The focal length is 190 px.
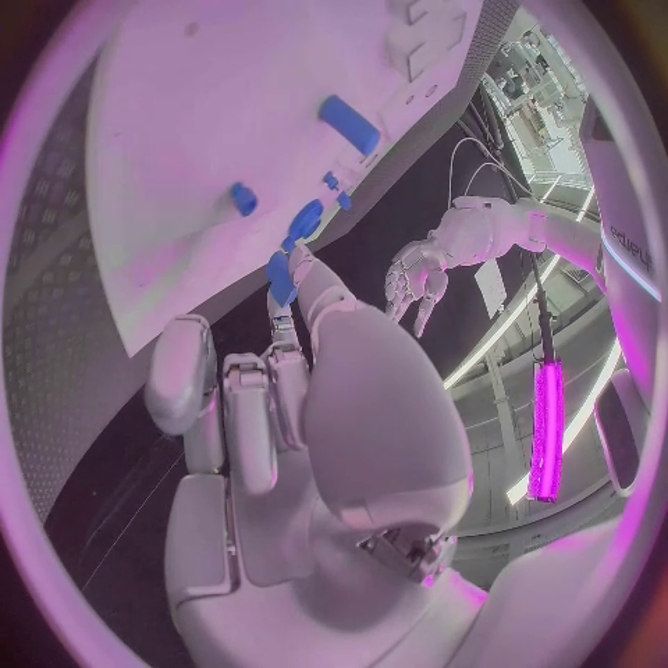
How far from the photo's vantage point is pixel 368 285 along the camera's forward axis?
1.040 metres

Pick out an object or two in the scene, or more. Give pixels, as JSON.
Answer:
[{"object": "small blue peg", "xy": [280, 276]}]

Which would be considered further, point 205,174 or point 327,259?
point 327,259

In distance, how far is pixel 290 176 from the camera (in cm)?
13.7

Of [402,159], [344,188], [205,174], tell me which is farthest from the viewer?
[402,159]

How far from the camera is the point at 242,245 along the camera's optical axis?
180 mm

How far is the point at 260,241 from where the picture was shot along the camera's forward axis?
0.209 metres

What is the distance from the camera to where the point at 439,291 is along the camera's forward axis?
0.896 feet

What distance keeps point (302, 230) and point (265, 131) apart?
0.177 meters

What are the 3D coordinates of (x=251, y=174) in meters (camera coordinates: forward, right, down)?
(0.095, -0.048, -0.079)

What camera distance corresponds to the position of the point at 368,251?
964mm

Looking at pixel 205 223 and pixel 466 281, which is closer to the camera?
pixel 205 223

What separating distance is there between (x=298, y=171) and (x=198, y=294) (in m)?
0.143

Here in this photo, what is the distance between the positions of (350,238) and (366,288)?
0.246m

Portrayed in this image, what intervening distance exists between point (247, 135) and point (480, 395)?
3416 millimetres

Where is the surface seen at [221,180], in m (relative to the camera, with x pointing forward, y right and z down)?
(0.079, -0.057, -0.066)

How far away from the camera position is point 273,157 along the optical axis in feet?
0.320

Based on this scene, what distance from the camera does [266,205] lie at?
145 mm
